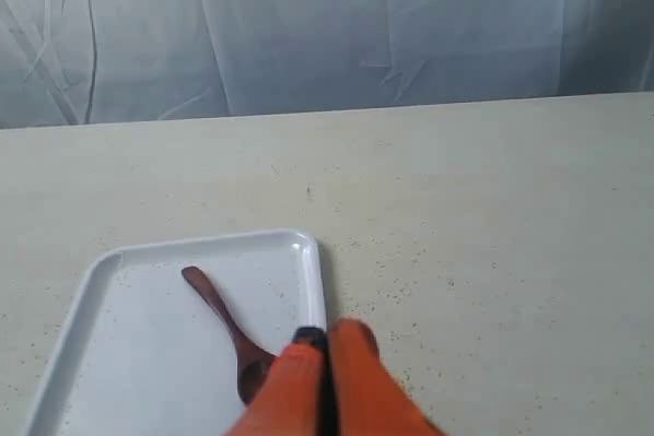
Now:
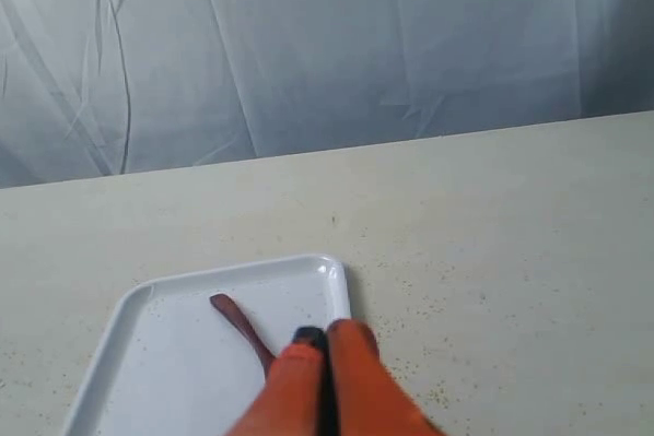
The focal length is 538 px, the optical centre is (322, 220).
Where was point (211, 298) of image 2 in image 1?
[183, 271]
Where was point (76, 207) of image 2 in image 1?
[38, 158]
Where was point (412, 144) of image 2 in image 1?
[391, 113]
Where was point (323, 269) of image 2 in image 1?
[297, 246]
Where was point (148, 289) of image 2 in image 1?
[117, 257]
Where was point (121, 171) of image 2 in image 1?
[86, 119]
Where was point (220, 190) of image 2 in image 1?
[192, 150]
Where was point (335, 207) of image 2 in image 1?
[310, 177]
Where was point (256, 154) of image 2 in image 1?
[230, 111]
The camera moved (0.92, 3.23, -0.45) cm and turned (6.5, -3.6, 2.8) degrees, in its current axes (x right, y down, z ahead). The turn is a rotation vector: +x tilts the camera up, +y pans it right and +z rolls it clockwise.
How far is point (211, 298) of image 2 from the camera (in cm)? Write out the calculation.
Same point in image 1: (183, 271)
Lens distortion: small
Without the rotation = (183, 271) rotated by (-6.5, 3.6, -2.8) degrees = (221, 338)
Disparity in y = 338 - 298 = 40 px
Pixels from centre = 338 - 220 = 118 px
Depth = (focal length * move down - pixels from centre * move ahead) / disparity = (538 * 3.23 - 118 * (-0.45)) / 40 = (1737.74 - (-53.1)) / 40 = 1790.84 / 40 = 44.8 cm
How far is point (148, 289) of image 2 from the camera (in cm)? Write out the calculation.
Same point in image 1: (117, 257)
Lens distortion: small
Without the rotation = (117, 257) rotated by (-6.5, 3.6, -2.8) degrees = (156, 327)
Disparity in y = 327 - 289 = 38 px
Pixels from centre = 327 - 220 = 107 px
Depth = (focal length * move down - pixels from centre * move ahead) / disparity = (538 * 3.23 - 107 * (-0.45)) / 38 = (1737.74 - (-48.15)) / 38 = 1785.89 / 38 = 47.0 cm
